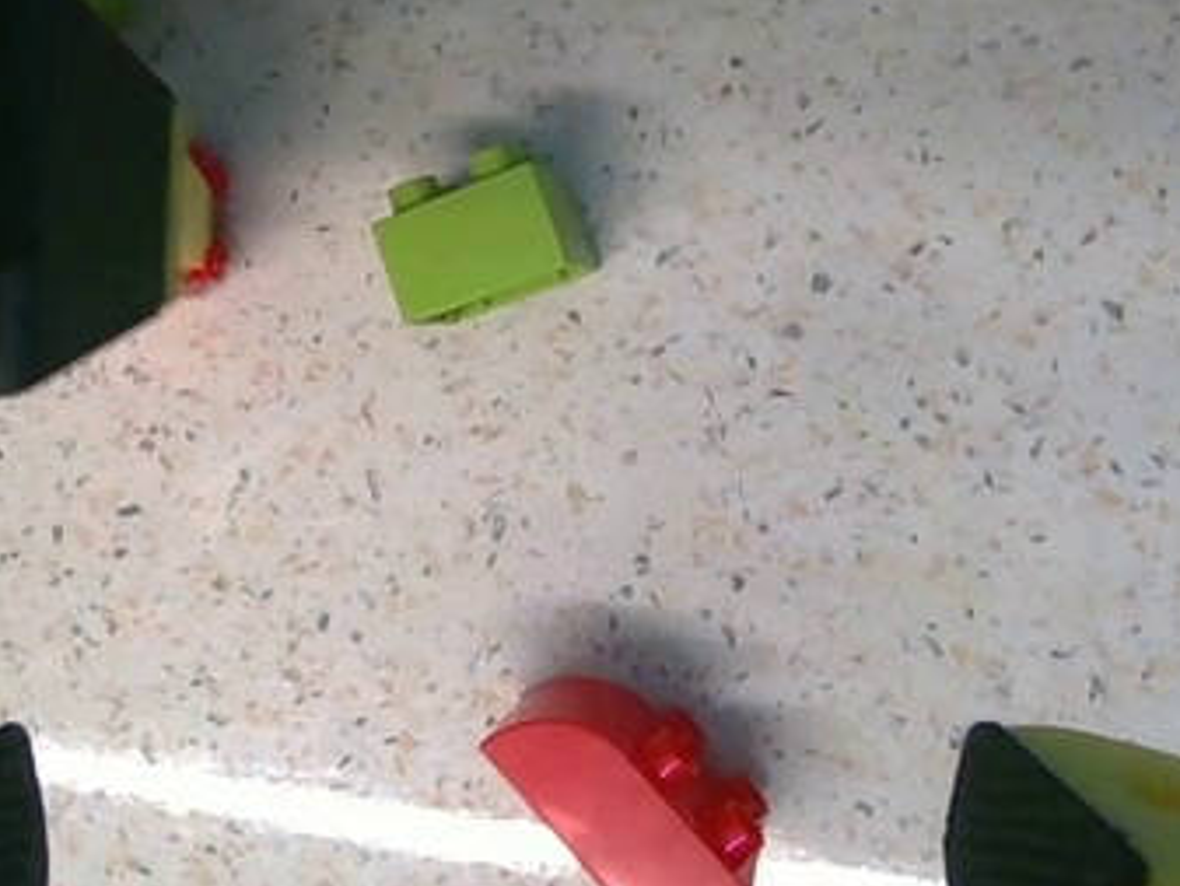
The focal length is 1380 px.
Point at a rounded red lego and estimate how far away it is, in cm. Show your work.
Pixel: (628, 810)
Edge pixels: (573, 854), (706, 735)
Size in the image = sqrt((706 - 573)**2 + (854 - 735)**2) = 178 px
Physical size ~ 3.0 cm
Depth = focal length * physical size / size in the image = 1380 * 3.0 / 178 = 23.3 cm
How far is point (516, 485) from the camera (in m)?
0.27
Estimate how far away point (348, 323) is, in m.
0.28
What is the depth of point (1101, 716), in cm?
23.9
